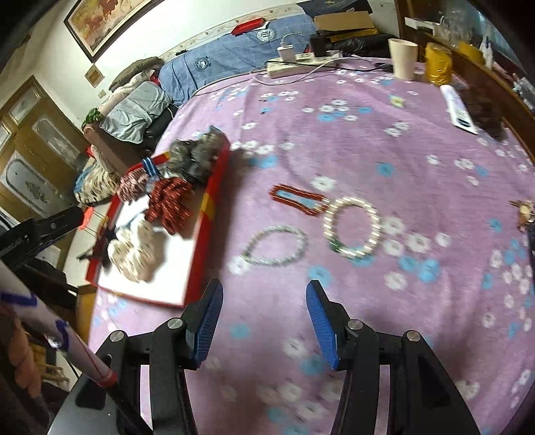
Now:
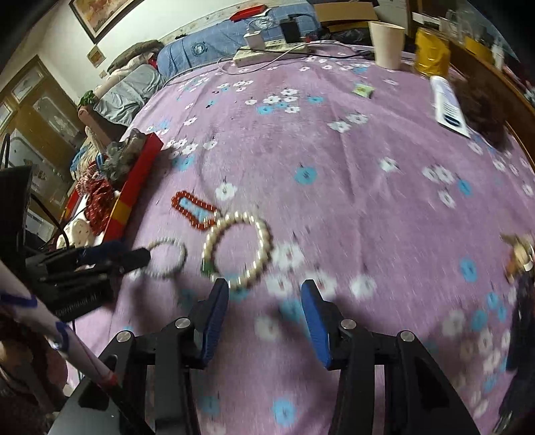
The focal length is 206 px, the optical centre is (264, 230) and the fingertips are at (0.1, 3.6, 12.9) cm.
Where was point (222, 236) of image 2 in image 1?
[337, 218]
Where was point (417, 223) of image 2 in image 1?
[461, 197]
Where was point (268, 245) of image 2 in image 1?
[378, 220]
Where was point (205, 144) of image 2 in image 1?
[281, 145]
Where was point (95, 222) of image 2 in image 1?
[173, 221]
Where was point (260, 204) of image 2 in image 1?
[359, 191]
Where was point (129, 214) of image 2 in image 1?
[215, 210]
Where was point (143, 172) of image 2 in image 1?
[222, 169]
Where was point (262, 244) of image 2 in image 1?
[373, 220]
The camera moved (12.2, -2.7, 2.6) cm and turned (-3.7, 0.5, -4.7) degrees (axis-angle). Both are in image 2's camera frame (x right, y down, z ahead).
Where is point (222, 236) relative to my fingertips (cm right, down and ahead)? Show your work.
Same point in image 1: (337, 218)
Lens distortion: small
With the camera's turn undone = (337, 218) rotated by (3.7, -0.5, 4.7) degrees = (337, 211)
Parallax in x = 337 - 222 = 115 px
Pixels from centre = 337 - 264 = 73 px
Depth = (focal length × move right - pixels from centre × move ahead) / parallax = (206 × 12.2 - 73 × 2.6) / 115 = (2513.2 - 189.8) / 115 = 2323.4 / 115 = 20.2 cm
Right of the camera = (x - centre x) × depth / focal length = (222 - 264) × 20.2 / 206 = -4.1 cm
Down from the camera = (y - centre y) × depth / focal length = (236 - 230) × 20.2 / 206 = 0.6 cm
From the fingertips = (right, down, depth) - fingertips = (-4.1, 0.6, 20.2) - (0.1, 3.6, 12.9) = (-4.2, -3.0, 7.3) cm
Between the fingers? no
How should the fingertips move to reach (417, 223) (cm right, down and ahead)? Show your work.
Same point in image 1: (461, 197)
Lens distortion: too large to triangulate
Depth ≈ 14.6 cm
Right of the camera ≈ 13.7 cm
Down from the camera ≈ -0.7 cm
From the fingertips = (right, down, depth) - fingertips = (13.7, -0.7, 14.6) - (0.1, 3.6, 12.9) = (13.6, -4.3, 1.7) cm
Between the fingers? no
